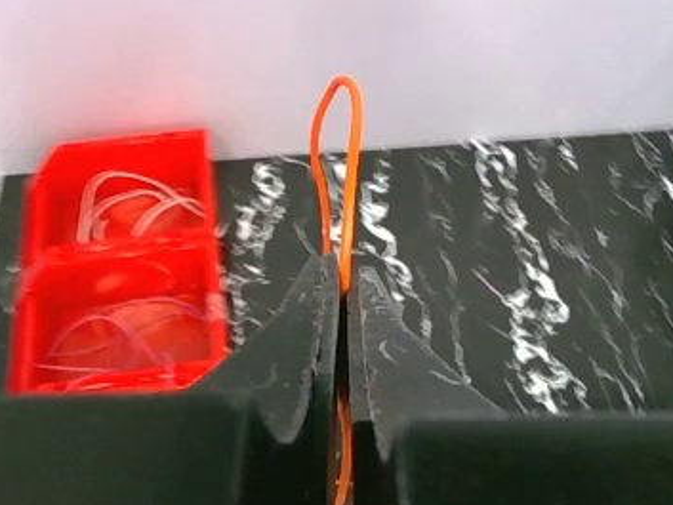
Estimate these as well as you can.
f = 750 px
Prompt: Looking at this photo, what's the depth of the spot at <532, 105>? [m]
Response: approximately 0.748 m

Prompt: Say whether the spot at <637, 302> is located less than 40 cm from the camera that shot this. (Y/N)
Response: N

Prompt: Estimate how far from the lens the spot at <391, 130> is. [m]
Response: approximately 0.759 m

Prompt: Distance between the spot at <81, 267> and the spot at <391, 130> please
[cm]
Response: approximately 32.9 cm

